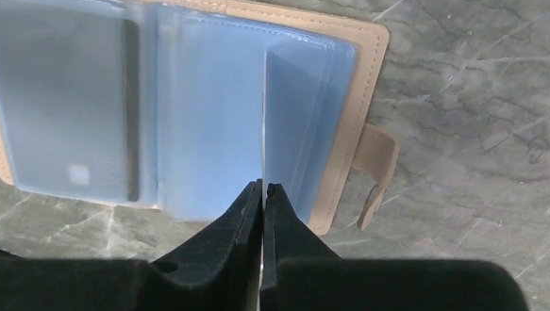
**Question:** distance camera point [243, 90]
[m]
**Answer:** 0.156 m

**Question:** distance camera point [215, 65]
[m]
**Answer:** 0.152 m

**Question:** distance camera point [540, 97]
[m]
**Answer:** 0.156 m

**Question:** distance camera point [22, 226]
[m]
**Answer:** 0.219 m

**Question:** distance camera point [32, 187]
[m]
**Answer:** 0.186 m

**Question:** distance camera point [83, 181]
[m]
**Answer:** 0.183 m

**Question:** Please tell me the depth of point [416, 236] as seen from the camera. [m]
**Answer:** 0.202 m

